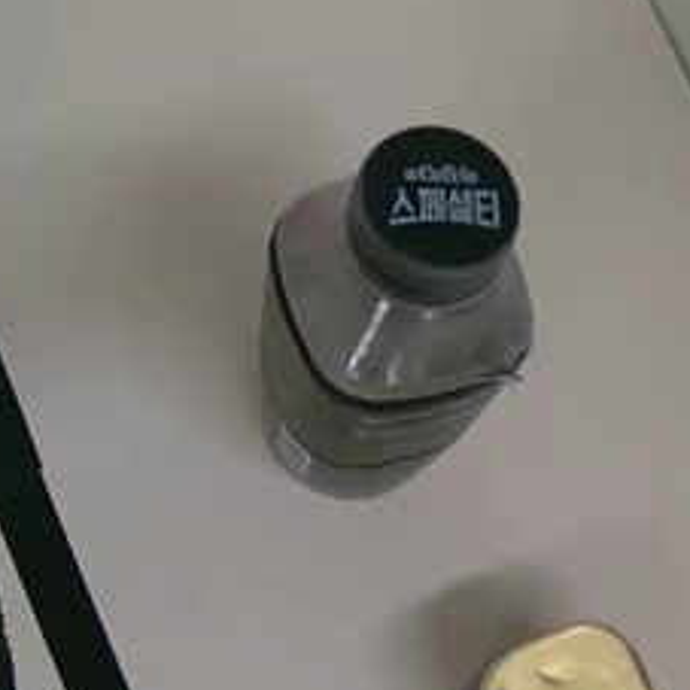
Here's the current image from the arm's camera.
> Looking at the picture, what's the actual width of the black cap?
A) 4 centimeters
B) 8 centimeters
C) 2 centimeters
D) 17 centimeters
A)
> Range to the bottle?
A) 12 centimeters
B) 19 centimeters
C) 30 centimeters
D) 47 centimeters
C)
